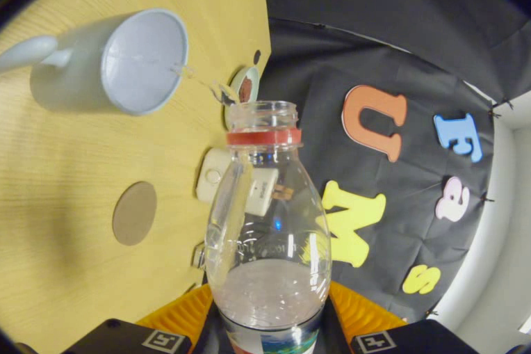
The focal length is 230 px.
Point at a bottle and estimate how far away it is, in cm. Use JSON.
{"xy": [266, 241], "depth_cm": 9.0}
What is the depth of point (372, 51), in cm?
79.3
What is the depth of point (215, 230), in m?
0.098
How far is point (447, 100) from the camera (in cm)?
84.3
